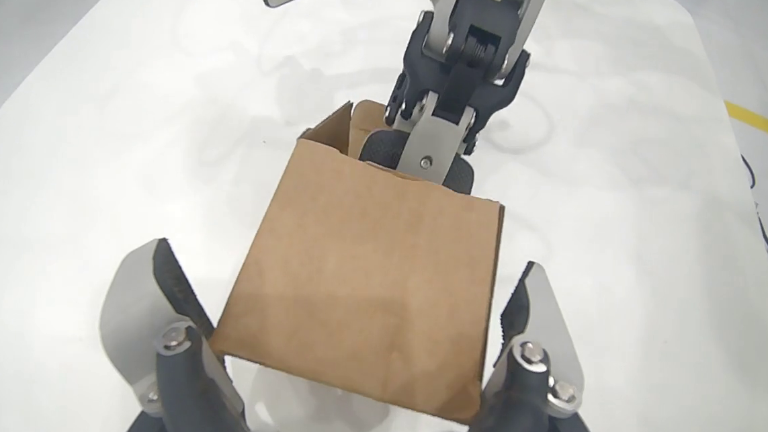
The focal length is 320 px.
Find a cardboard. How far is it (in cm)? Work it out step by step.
Position in the image: (365, 281)
Opposite edges: (264, 218), (493, 286)
Span in the image = sqrt((493 - 264)^2 + (286 - 218)^2) = 239 px
Physical span: about 8.4 cm
Distance from the camera = focal length * physical span / span in the image = 320 * 8.4 / 239 = 11.2 cm
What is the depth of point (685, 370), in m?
0.190
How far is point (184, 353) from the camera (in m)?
0.079
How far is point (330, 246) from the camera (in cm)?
10.9
